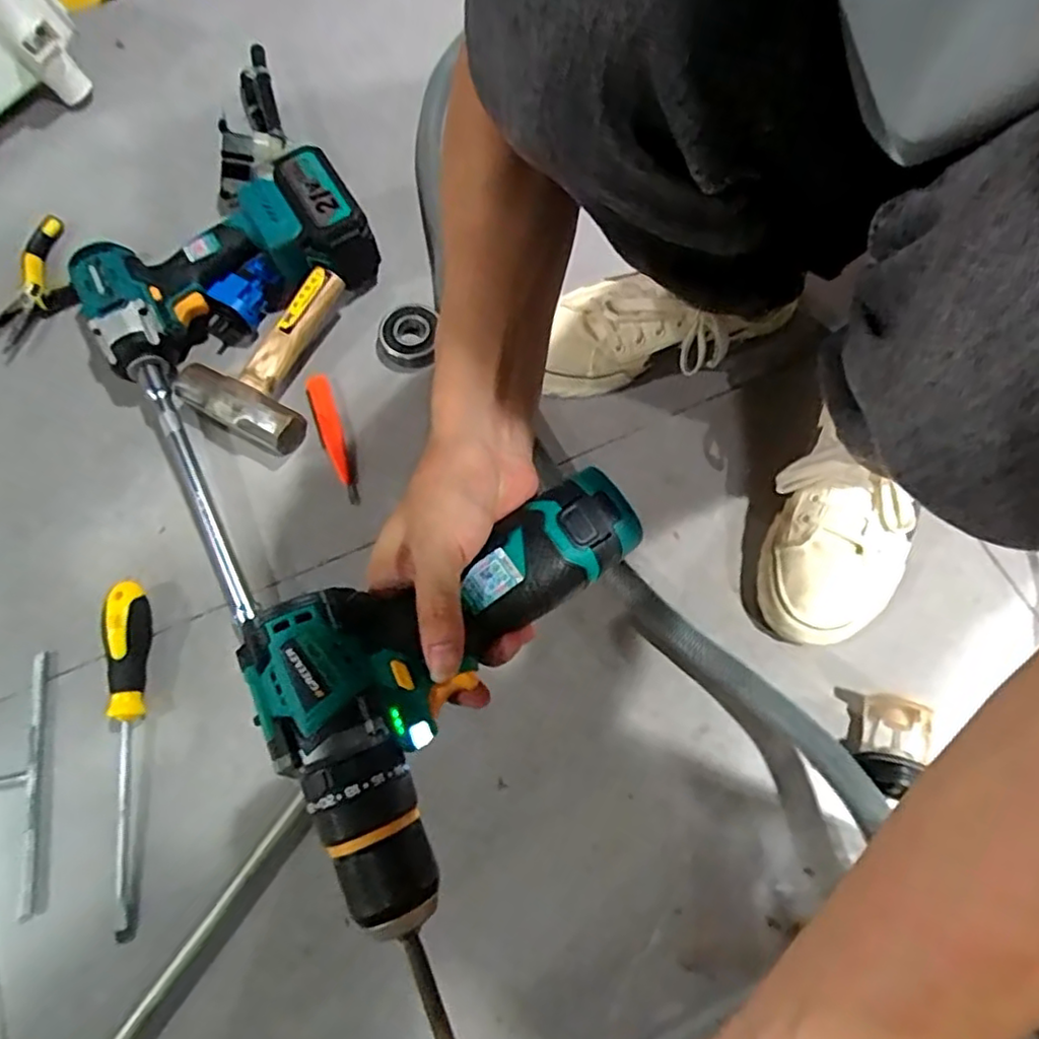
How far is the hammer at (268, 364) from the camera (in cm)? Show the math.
Opposite edges: (184, 404), (344, 283)
True span across the line of sight ≈ 18.1 cm
Span in the image = √((344 - 184)² + (404 - 283)²) = 201 px
Focal length ≈ 670 px
Distance = focal length · true span / span in the image = 670 · 18.1 / 201 = 60.3 cm
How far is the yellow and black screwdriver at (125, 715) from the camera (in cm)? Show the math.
Opposite edges: (128, 580), (125, 942)
True span across the line of sight ≈ 26.6 cm
Span in the image = √((128 - 125)² + (942 - 580)²) = 362 px
Distance = focal length · true span / span in the image = 670 · 26.6 / 362 = 49.2 cm
